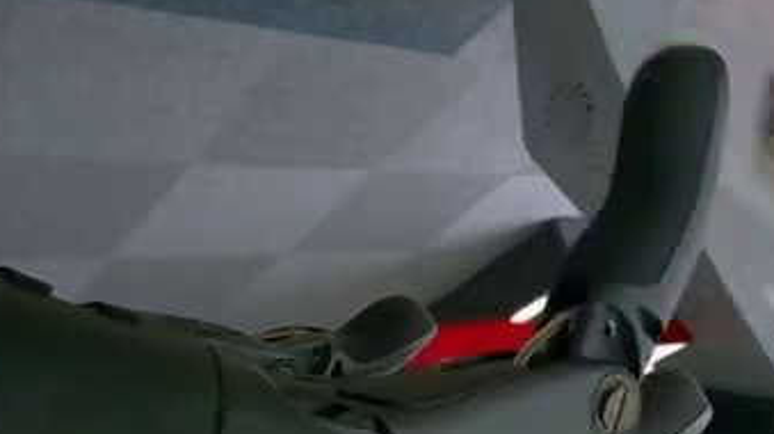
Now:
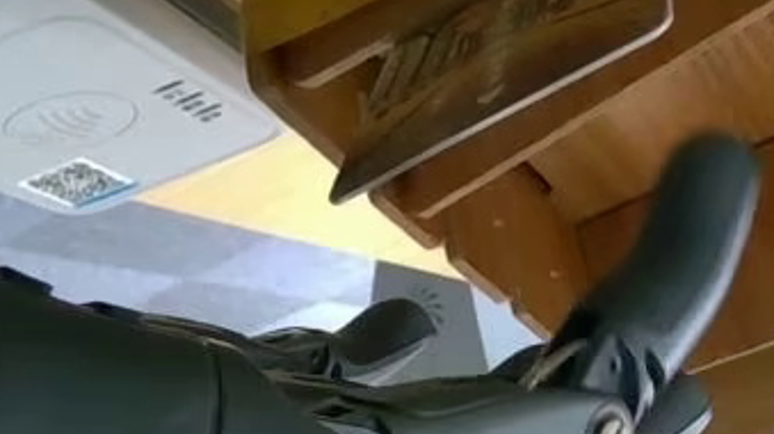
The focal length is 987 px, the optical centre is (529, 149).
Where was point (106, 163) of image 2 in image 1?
out of view
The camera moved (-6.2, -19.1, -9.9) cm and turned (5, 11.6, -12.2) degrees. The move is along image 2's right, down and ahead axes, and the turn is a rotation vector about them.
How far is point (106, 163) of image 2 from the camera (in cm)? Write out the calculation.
Same point in image 1: out of view, so can't triangulate
Depth by eye ≈ 27.0 cm
